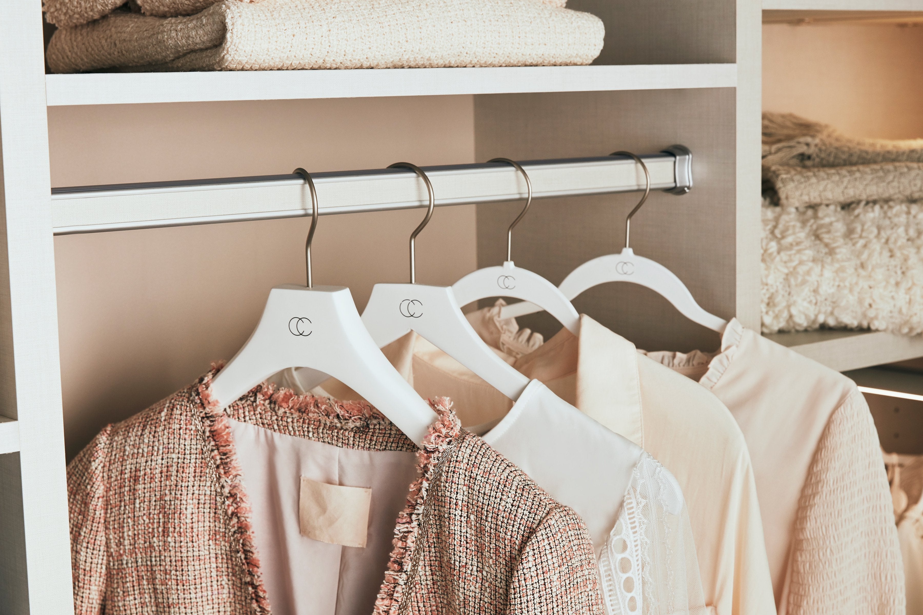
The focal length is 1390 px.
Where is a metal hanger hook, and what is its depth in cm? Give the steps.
Location: (424, 219)
Edge pixels: (415, 283), (417, 166)
Size in pixels = √((417 − 415)² + (283 − 166)²) = 117 px
Actual size ≈ 10.4 cm
Distance from the camera = focal length × actual size / size in pixels = 1390 × 10.4 / 117 = 123.6 cm
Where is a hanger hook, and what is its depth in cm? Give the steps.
Location: (313, 220)
Edge pixels: (308, 172), (310, 287)
Size in pixels = √((310 − 308)² + (287 − 172)²) = 115 px
Actual size ≈ 9.7 cm
Distance from the camera = focal length × actual size / size in pixels = 1390 × 9.7 / 115 = 117.2 cm
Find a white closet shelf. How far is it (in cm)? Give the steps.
Location: (372, 80)
Edge pixels: (45, 86), (732, 75)
Size in pixels = √((732 − 45)² + (86 − 75)²) = 687 px
Actual size ≈ 56.2 cm
Distance from the camera = focal length × actual size / size in pixels = 1390 × 56.2 / 687 = 113.7 cm
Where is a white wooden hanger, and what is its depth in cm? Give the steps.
Location: (322, 348)
Edge pixels: (263, 311), (435, 419)
Size in pixels = √((435 − 263)² + (419 − 311)²) = 203 px
Actual size ≈ 16.5 cm
Distance from the camera = focal length × actual size / size in pixels = 1390 × 16.5 / 203 = 113.0 cm
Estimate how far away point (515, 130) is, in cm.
169.7
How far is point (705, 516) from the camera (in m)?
1.256
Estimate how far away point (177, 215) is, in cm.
111.6
